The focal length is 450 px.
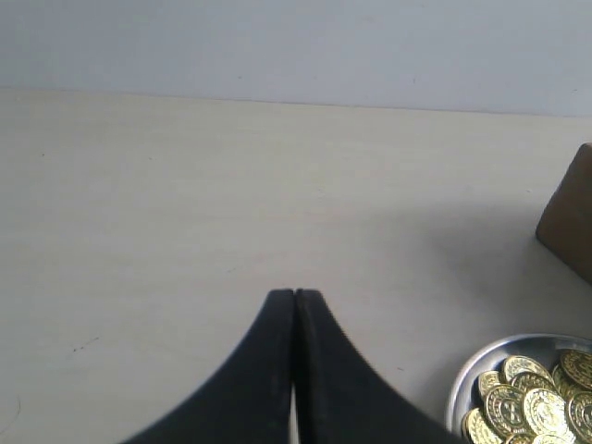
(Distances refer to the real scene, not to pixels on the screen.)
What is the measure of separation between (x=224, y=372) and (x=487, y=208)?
0.455m

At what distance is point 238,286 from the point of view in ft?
1.179

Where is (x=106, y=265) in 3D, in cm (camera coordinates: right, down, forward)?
(-15.1, 5.1, 36.9)

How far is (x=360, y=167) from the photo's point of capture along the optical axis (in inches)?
20.84

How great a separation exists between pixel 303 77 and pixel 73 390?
488 mm

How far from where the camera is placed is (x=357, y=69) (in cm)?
64.1

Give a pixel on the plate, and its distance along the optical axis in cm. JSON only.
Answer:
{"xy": [463, 389], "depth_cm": 27.9}

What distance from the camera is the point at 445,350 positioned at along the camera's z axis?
0.324 m

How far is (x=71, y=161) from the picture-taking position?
494mm

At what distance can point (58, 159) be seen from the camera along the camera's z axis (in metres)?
0.493

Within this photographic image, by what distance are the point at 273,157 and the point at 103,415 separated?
33.0 cm

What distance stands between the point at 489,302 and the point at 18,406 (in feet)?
1.096

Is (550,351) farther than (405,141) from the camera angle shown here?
No

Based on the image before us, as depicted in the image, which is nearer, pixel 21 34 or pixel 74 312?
pixel 74 312

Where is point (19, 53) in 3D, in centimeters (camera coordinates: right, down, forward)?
(-35.8, -19.4, 60.0)

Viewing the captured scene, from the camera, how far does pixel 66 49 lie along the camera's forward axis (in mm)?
599

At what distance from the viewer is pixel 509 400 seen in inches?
10.79

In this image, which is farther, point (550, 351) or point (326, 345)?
point (550, 351)
